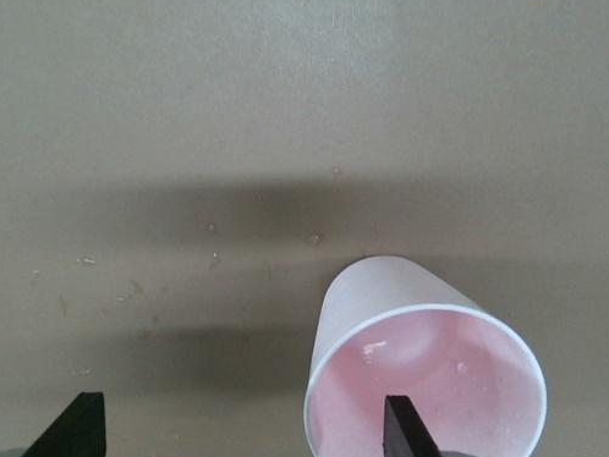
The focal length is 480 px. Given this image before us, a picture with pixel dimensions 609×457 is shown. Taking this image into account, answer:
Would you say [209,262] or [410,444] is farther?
[209,262]

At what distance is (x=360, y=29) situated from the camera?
205 millimetres

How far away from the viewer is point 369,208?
0.224m

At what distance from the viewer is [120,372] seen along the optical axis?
0.240 m

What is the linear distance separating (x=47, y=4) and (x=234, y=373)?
0.193 meters

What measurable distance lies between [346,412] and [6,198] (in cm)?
18.5

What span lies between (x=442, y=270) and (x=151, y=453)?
0.182 m

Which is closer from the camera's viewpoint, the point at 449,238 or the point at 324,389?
the point at 324,389

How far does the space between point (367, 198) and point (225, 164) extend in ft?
0.222

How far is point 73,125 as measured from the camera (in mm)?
211

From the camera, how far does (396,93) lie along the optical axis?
21.2 cm

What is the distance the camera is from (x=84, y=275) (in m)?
0.227

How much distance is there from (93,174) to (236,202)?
68 millimetres

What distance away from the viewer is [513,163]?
0.724ft

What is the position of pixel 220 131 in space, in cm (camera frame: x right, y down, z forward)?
(-3.8, -4.4, 21.4)

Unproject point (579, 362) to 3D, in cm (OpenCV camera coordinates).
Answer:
(13.8, 6.7, 24.5)

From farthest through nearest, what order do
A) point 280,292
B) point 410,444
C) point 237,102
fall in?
point 280,292, point 237,102, point 410,444

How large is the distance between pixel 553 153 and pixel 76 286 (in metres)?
0.235

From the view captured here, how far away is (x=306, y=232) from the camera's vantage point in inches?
8.88

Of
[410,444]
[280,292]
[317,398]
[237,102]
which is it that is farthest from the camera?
[280,292]

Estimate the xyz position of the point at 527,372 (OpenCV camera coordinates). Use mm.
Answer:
(72, 46, 157)

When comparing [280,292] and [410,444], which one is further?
[280,292]

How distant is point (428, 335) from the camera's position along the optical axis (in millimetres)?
226
